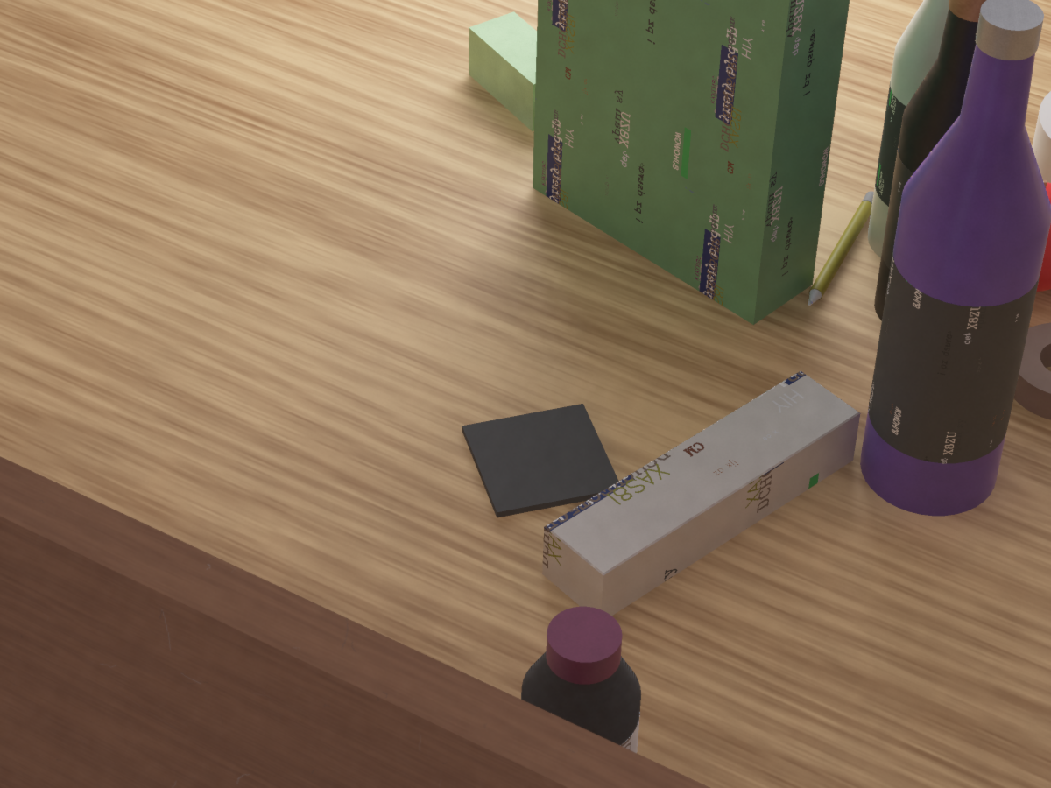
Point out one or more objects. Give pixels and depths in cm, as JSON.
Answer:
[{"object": "bottle", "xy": [962, 286], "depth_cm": 121.8}, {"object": "pen", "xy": [841, 249], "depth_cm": 148.4}]

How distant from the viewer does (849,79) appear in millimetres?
1634

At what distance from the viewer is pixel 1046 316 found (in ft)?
4.771

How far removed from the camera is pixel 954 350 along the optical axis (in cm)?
124.6

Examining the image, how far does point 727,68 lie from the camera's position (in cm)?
135.0

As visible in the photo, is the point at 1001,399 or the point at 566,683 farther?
the point at 1001,399

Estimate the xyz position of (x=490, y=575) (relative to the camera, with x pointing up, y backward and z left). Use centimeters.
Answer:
(-9.7, -128.6, 1.9)

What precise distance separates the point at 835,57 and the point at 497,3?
40.0cm

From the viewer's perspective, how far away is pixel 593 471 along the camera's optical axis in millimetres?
1340

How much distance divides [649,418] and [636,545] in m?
0.143

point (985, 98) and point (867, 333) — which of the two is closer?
point (985, 98)

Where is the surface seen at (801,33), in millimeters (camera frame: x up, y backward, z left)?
(196, -1315, -150)

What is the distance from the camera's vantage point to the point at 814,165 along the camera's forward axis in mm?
1398

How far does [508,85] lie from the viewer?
158.7cm

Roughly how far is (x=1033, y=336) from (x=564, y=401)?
0.277m

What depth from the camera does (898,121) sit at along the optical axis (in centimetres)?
142.6

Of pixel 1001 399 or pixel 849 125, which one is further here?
pixel 849 125

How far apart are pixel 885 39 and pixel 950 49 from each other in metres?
0.354
